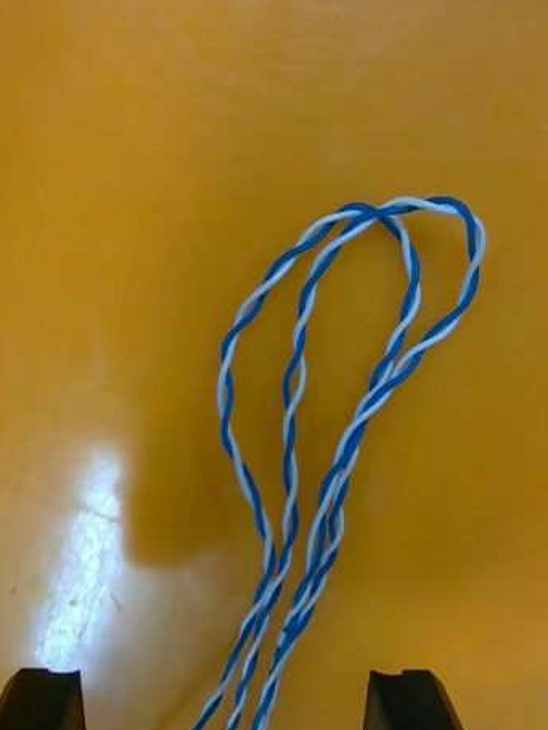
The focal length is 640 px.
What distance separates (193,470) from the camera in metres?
0.12

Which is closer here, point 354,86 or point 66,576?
point 354,86

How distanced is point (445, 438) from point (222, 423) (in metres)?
0.04

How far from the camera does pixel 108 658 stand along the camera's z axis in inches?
5.16

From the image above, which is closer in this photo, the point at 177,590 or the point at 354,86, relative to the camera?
the point at 354,86

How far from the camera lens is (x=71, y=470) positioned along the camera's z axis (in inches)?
4.75

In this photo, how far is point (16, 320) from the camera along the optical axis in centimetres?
11.4

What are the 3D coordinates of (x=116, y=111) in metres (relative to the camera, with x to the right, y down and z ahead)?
(-0.026, -0.042, 0.105)

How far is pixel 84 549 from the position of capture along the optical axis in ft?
0.41

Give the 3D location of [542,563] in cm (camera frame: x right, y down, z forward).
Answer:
(5.0, 3.7, 12.2)

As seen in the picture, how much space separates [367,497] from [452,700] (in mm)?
49

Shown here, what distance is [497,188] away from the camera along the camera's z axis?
10.6 cm

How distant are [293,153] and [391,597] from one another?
3.33 inches

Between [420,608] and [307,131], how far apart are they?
9.1 centimetres

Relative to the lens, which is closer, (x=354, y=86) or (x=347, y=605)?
(x=354, y=86)

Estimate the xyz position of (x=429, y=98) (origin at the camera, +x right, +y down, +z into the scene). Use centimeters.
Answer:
(2.4, -4.2, 10.3)

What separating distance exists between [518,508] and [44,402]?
0.09 metres

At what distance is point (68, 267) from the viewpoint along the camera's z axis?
0.365 feet

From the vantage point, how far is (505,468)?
4.61 inches

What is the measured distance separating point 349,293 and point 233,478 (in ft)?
0.13

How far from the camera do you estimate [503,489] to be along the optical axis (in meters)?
0.12
